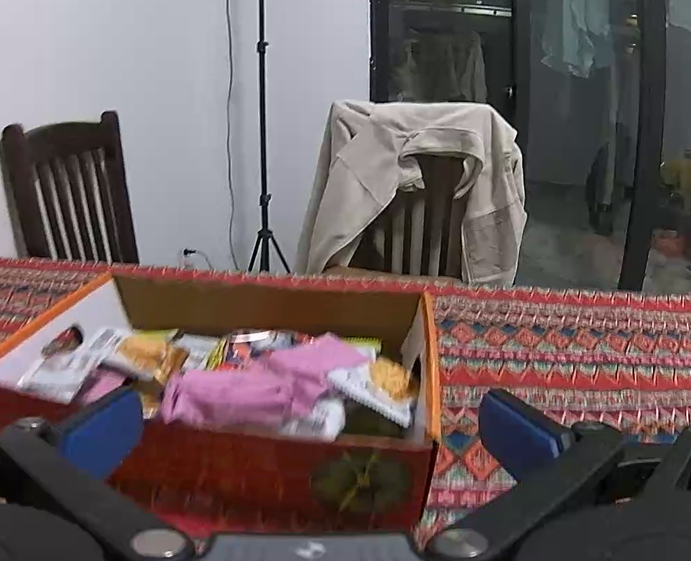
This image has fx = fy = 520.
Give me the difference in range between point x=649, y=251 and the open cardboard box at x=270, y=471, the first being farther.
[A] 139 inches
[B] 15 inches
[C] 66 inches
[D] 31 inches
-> [C]
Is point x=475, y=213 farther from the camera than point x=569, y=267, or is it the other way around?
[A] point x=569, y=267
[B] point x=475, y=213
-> [A]
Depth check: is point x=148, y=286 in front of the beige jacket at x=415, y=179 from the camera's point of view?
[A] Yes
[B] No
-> [A]
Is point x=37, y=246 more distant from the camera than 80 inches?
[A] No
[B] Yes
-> [A]
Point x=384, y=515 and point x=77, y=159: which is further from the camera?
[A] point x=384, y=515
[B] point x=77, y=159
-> [B]
